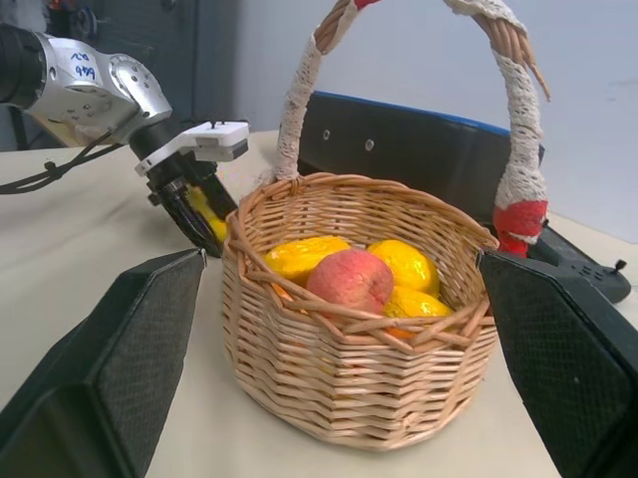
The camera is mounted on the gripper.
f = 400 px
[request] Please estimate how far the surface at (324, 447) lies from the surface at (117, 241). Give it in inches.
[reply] 11.6
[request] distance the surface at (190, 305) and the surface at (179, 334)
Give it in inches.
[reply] 0.4
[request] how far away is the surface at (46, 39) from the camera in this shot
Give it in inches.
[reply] 11.8
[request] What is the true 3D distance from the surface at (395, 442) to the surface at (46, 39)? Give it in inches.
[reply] 14.8
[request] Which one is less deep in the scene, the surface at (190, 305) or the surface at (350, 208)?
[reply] surface at (190, 305)
